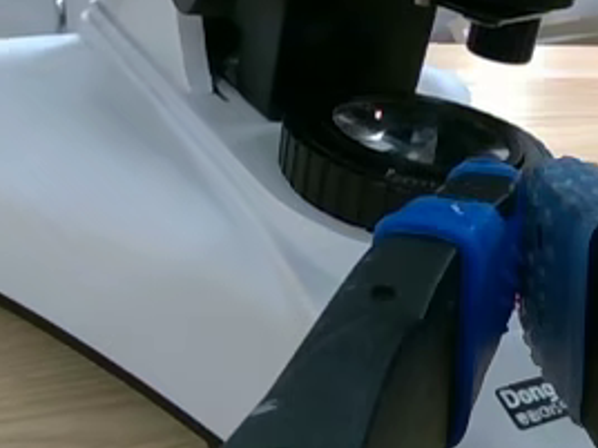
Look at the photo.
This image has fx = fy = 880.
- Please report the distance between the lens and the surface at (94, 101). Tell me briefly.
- It's 25.4 cm away.
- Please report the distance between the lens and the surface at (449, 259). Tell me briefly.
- It's 10.0 cm away.
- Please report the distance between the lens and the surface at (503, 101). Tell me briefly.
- It's 52.0 cm away.
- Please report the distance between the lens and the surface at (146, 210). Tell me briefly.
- It's 21.4 cm away.
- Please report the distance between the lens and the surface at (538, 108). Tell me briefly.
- It's 52.2 cm away.
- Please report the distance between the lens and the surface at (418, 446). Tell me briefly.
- It's 9.5 cm away.
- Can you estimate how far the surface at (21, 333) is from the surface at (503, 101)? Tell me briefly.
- Roughly 34.2 cm.
